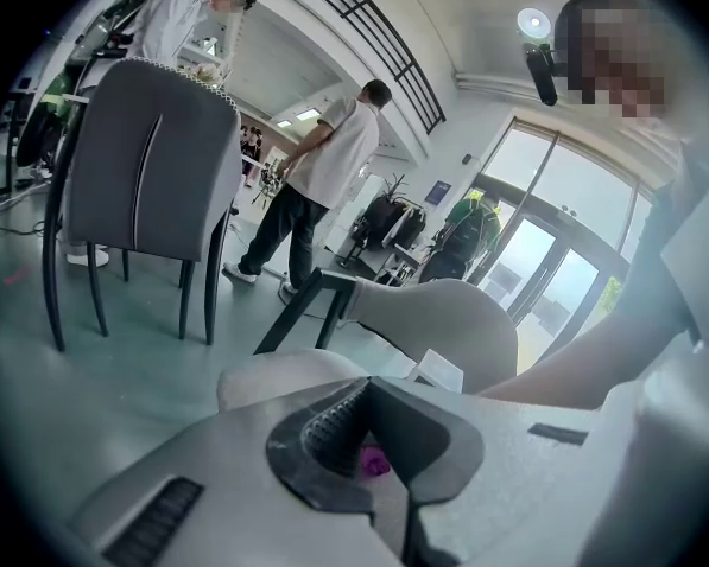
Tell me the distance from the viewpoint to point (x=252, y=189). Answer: 4.289 metres
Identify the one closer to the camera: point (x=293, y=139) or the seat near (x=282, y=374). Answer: The seat near (x=282, y=374)
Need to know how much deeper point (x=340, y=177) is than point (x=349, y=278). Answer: 0.602 metres
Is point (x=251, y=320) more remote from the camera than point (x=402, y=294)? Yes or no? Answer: Yes
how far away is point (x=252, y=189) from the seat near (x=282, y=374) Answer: 5.536 metres
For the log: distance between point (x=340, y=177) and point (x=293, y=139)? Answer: 5.419 metres
